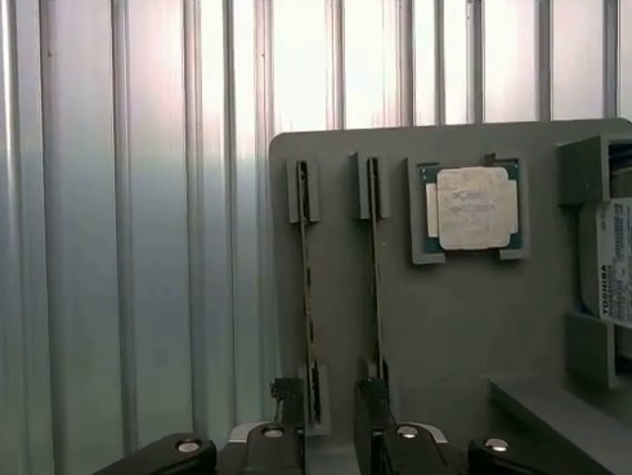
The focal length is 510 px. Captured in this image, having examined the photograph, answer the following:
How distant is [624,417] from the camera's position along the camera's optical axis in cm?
29.6

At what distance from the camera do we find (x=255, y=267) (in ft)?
0.932

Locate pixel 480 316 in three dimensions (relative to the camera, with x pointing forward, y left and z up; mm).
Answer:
(282, -91, -44)

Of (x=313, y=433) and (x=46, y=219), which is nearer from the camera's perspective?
(x=313, y=433)

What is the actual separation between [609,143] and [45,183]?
295 mm

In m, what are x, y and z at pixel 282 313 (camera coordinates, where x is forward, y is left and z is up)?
(0.279, 0.018, -0.042)

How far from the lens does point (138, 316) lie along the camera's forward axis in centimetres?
28.0

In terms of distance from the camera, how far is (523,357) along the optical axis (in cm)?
28.4

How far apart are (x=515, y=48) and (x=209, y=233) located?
0.668ft

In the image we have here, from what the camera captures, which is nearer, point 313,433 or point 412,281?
point 313,433

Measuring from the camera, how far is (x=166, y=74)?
0.281m

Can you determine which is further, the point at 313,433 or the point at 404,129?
the point at 404,129

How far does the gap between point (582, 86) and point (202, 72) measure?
0.711 ft

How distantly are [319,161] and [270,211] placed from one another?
1.53 inches

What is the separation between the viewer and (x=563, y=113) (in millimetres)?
292

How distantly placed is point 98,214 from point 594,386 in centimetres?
29.6

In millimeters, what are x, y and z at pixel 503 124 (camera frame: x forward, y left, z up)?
(284, -104, 63)

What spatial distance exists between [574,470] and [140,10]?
0.955 feet

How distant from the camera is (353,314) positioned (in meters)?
0.278

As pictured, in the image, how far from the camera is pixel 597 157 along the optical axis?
250 mm

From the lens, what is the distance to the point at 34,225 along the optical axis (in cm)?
27.7
